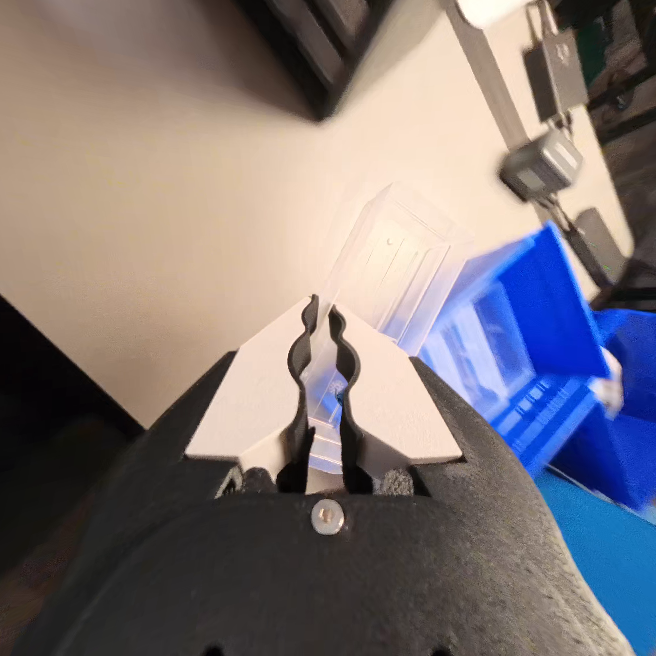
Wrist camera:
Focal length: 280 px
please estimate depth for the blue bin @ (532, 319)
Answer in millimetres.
Maybe 360 mm.
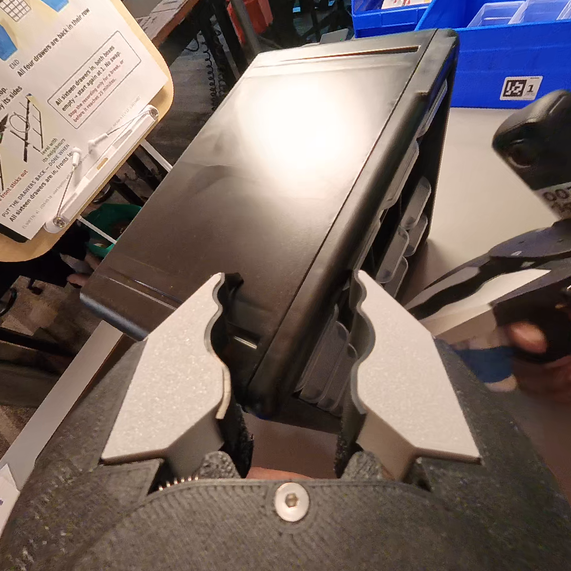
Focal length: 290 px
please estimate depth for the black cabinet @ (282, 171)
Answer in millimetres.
Maybe 184 mm.
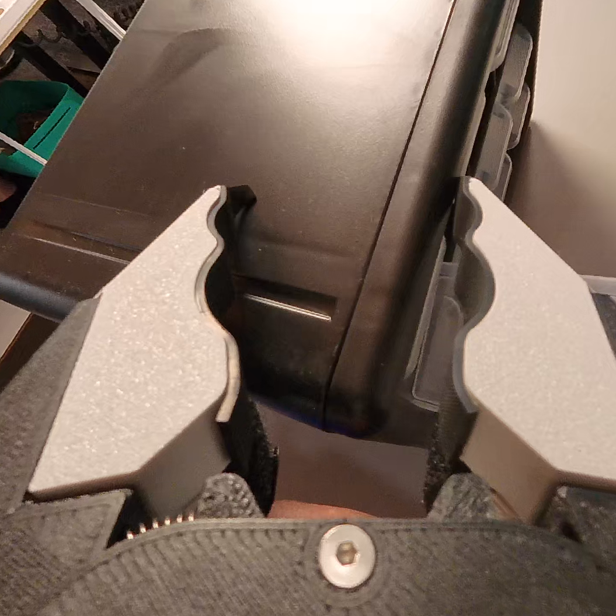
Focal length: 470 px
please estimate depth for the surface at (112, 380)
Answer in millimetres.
Maybe 80 mm.
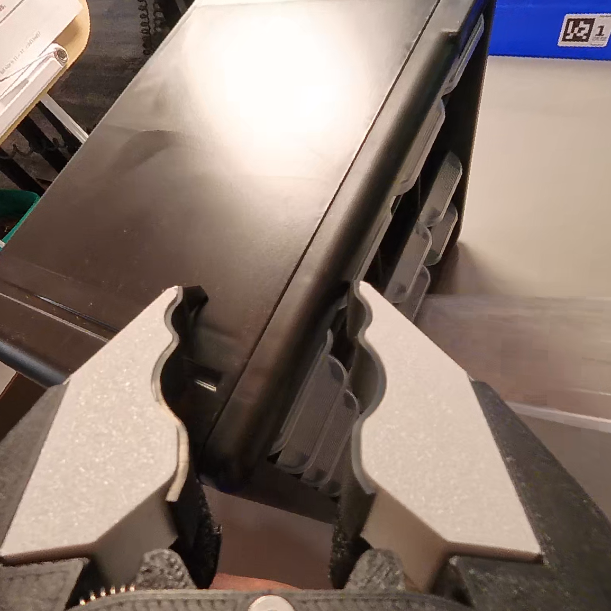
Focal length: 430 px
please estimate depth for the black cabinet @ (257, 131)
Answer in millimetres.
Maybe 188 mm.
